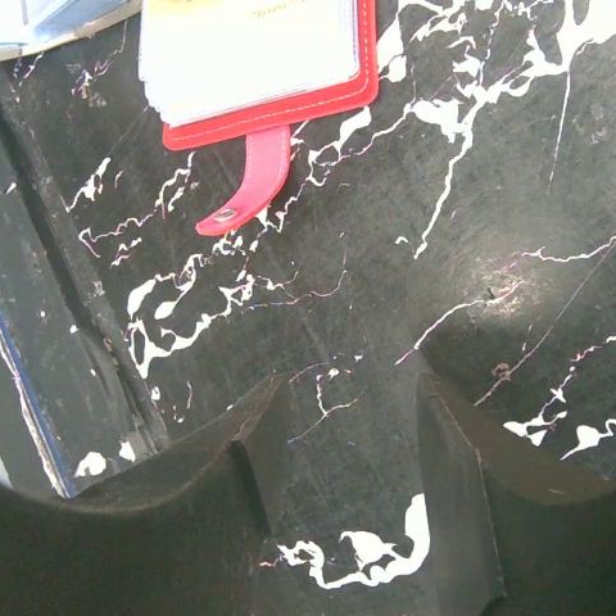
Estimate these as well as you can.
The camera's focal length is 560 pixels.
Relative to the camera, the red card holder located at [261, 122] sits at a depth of eight inches.
